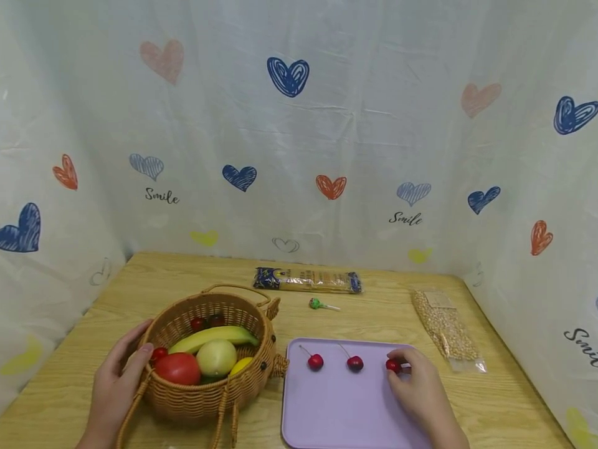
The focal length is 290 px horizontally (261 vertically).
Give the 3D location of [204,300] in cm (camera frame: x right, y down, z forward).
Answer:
(-19.0, 16.8, 58.8)

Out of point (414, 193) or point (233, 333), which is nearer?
point (233, 333)

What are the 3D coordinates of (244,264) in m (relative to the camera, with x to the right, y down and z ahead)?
(-0.158, 0.129, 0.856)

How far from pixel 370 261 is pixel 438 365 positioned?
0.335 meters

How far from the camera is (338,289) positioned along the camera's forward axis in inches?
31.13

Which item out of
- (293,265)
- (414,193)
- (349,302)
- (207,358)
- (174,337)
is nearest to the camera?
(207,358)

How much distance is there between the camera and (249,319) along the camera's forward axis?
0.634 meters

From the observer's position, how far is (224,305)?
63.1cm

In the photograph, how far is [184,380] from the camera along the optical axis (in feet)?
1.614

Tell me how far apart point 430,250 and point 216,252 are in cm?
63.4

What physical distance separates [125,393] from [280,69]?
615mm

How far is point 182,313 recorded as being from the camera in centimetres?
60.0

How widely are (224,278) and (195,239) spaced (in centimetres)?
14.9

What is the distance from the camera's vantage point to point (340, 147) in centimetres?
60.3

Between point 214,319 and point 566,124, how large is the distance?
0.821m

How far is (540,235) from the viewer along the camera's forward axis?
23.01 inches

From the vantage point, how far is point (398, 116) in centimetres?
56.4

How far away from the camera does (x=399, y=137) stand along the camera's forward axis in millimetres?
594

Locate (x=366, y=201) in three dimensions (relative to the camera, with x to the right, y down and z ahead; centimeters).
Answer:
(16.8, -6.4, 70.5)

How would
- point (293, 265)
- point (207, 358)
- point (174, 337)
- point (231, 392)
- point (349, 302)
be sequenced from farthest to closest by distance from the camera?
point (293, 265), point (349, 302), point (174, 337), point (207, 358), point (231, 392)

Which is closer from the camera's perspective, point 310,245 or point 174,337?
point 174,337

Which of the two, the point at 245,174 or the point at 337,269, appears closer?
the point at 245,174

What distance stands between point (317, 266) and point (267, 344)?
1.295ft
